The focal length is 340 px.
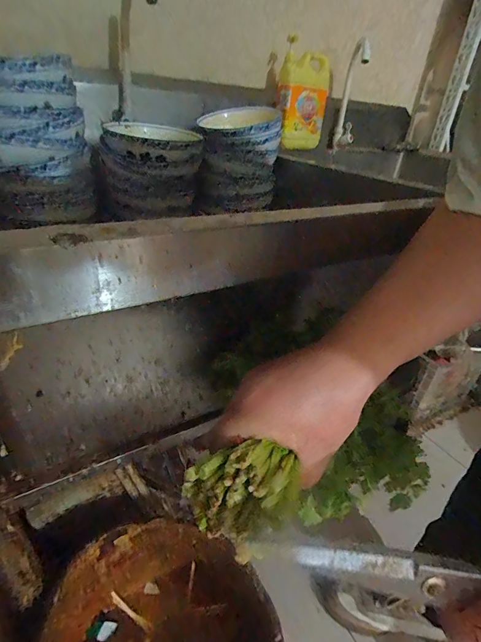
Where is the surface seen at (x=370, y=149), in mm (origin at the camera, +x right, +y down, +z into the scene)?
(458, -602, 1203)

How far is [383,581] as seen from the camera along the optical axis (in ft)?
2.225

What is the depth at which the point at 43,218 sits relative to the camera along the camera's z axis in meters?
0.604

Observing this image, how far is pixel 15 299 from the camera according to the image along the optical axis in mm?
211

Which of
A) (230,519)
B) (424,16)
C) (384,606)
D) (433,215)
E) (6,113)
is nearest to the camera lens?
(230,519)

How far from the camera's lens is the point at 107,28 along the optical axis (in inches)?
31.54

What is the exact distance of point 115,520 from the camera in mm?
658

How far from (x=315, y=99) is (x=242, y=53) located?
0.844 ft

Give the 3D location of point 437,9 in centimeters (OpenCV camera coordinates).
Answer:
(67.6, -106.7, 117.5)

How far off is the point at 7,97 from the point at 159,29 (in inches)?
19.84

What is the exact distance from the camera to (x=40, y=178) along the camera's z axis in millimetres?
582

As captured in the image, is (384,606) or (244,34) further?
(244,34)

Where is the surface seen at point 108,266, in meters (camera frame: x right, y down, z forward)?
(-0.087, -0.036, 0.227)

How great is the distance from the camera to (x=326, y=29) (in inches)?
40.02

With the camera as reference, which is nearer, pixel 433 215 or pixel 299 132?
pixel 433 215

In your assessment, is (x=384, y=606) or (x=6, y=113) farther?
(x=384, y=606)

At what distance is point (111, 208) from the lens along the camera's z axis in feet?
2.201

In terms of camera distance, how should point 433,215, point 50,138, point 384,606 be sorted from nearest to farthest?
point 433,215
point 50,138
point 384,606

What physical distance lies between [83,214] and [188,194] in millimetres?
221

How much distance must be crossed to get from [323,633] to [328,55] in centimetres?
147.7

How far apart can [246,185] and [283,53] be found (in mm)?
463

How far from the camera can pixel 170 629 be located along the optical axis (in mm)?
571

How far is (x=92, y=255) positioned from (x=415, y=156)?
4.682 feet
